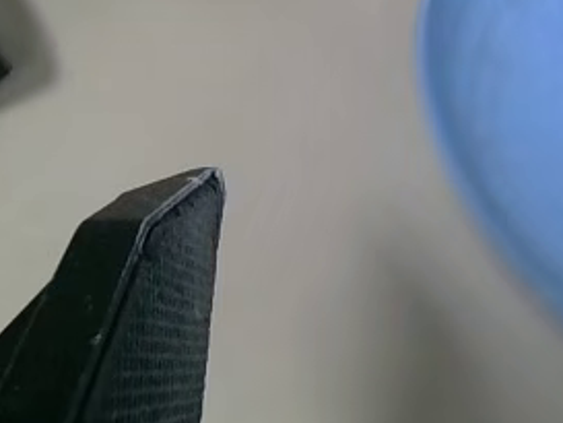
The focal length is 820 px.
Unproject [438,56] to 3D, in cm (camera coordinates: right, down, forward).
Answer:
(3.7, -3.6, 18.5)

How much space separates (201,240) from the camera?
0.312 ft

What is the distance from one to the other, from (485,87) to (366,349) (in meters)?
0.071

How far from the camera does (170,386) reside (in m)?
0.080

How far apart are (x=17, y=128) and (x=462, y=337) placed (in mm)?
117

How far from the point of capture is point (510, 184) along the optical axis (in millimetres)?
175

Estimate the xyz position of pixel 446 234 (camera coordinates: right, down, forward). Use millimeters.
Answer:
(36, 5, 174)

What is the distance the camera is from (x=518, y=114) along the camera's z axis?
0.611ft

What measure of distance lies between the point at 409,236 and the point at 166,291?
0.102m

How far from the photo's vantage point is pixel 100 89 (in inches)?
8.21

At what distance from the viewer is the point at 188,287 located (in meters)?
0.089

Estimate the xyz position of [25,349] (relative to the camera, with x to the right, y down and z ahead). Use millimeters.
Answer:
(-20, 11, 68)

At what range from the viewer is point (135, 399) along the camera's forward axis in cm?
7.2

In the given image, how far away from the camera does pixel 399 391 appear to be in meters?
0.155

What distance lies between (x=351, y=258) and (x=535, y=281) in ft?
0.124

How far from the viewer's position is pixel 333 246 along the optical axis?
174mm
